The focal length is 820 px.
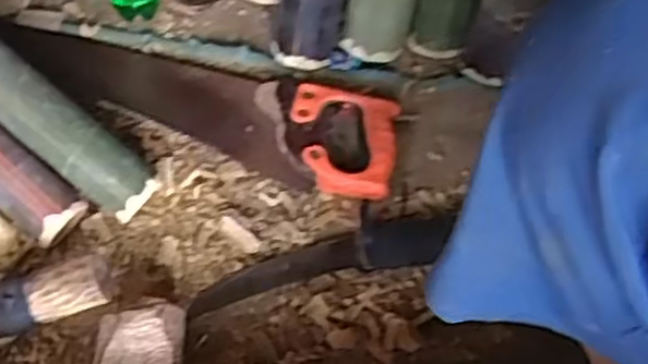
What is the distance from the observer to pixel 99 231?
76.0 centimetres

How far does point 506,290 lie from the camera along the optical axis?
1.316ft

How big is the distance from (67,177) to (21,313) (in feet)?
0.475

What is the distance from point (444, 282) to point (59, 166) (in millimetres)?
448

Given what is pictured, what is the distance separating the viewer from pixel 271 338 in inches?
28.29

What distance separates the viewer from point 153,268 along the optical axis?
74.6 cm

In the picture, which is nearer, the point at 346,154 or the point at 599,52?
the point at 599,52

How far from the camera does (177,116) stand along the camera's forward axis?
829 millimetres

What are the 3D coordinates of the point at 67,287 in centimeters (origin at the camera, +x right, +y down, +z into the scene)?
(-21.3, 8.7, 65.1)

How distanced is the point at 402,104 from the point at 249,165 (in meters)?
0.172

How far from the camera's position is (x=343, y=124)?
84.7cm

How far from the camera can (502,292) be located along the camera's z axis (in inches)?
15.86

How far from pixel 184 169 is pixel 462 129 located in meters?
0.281

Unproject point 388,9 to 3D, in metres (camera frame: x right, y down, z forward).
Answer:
(0.059, -0.169, 0.848)

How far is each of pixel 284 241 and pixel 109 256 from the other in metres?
0.166

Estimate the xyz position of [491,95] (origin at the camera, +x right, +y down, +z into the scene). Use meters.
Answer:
(0.165, -0.086, 0.887)

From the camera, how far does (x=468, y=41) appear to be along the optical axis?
34.14 inches

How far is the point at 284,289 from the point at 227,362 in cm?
8.9

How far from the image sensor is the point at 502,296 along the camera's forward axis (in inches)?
15.99
